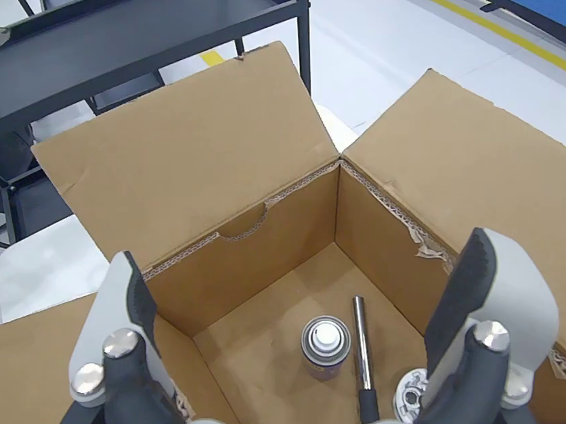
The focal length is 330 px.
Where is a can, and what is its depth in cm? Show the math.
Position in the image: (322, 346)
Edge pixels: (305, 353), (350, 339)
Span in the image = √((350 - 305)² + (353 - 339)²) = 47 px
Physical span ≈ 4.3 cm
Depth = focal length × physical span / span in the image = 330 × 4.3 / 47 = 30.2 cm
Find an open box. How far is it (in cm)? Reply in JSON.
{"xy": [268, 260], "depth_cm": 36.2}
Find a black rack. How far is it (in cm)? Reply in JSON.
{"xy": [160, 17], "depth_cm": 60.5}
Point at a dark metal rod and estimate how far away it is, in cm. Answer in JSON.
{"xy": [363, 358], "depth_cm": 35.0}
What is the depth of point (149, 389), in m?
0.07
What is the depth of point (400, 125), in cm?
31.5
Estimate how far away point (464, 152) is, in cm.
28.3
